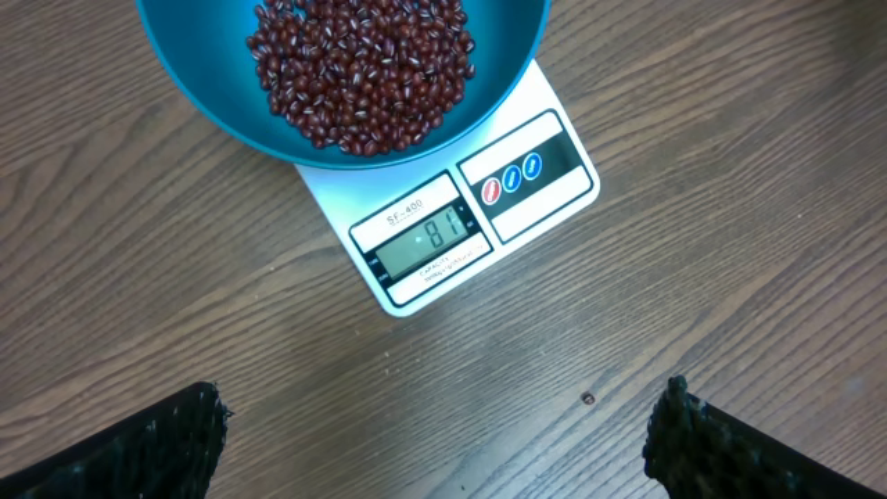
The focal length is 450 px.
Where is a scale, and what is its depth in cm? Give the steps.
Location: (435, 215)
Edge pixels: (343, 246), (565, 113)
Size in pixels = √((565 − 343)² + (246 − 113)²) = 259 px
Actual size ≈ 15.2 cm
Distance = focal length × actual size ÷ size in pixels = 450 × 15.2 ÷ 259 = 26.4 cm
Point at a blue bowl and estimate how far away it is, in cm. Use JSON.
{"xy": [198, 29], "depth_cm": 20.5}
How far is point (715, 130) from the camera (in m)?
0.295
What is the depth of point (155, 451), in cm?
7.4
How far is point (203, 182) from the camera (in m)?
0.273
